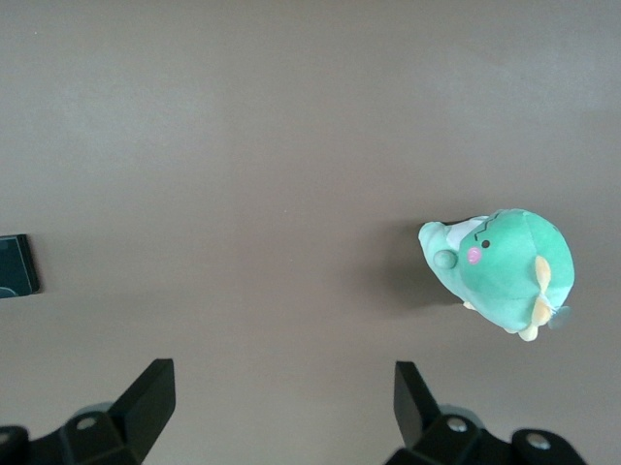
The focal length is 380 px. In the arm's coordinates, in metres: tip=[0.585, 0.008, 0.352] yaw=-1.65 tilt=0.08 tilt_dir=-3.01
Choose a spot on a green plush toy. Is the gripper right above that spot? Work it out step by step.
Green plush toy: pixel (506, 262)
Going straight down, the gripper lands at: (297, 228)
Error right in the picture ≈ 0.199 m
Error up in the picture ≈ -0.007 m
Picture right, in the arm's axes = (cos(yaw), sin(yaw)) = (cos(-1.65), sin(-1.65)) = (-0.079, -0.997)
Picture up, in the arm's axes = (-sin(yaw), cos(yaw)) = (0.997, -0.079)
Move = error right × picture right + error up × picture up = 0.199 × (-0.079, -0.997) + (-0.007) × (0.997, -0.079) = (-0.023, -0.198) m
Goal = tip + move = (0.585, 0.008) + (-0.023, -0.198) = (0.562, -0.190) m
Length of the move = √((-0.023)² + (-0.198)²) = 0.199 m
Lined up (within 0.02 m)? 0.199 ≥ 0.02, so no
